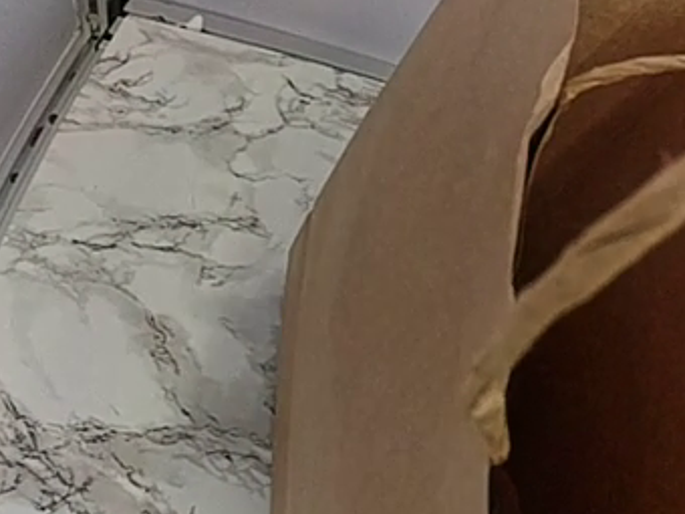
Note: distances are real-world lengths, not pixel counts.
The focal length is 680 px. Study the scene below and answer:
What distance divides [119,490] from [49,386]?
76mm

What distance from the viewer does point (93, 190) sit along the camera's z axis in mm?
449

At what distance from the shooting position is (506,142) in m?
0.130

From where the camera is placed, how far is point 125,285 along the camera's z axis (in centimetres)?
42.2

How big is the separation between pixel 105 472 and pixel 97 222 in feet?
0.534

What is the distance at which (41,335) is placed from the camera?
0.397 meters

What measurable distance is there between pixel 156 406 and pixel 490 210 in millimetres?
312

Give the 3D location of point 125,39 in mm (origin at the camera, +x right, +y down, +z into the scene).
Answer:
(-179, -173, 517)

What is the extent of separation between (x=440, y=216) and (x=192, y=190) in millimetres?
338

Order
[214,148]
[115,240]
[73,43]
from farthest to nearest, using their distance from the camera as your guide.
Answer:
1. [73,43]
2. [214,148]
3. [115,240]

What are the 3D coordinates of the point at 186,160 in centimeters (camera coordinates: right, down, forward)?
(-11.1, -6.8, 47.4)

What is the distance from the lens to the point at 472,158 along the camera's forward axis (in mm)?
144

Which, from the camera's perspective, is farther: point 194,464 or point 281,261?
point 281,261

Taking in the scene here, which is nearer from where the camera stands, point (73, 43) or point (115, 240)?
point (115, 240)

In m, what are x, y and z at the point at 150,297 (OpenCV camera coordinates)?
(-0.122, 0.024, 0.421)

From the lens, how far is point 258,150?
1.600ft

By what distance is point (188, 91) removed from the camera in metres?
0.502

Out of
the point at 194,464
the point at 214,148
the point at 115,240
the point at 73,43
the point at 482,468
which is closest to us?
the point at 482,468

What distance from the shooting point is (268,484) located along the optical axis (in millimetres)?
378

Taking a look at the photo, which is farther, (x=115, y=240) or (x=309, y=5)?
(x=309, y=5)

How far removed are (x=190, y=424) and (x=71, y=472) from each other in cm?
7.7

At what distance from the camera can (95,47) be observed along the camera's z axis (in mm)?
518

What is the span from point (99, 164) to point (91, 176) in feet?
0.036
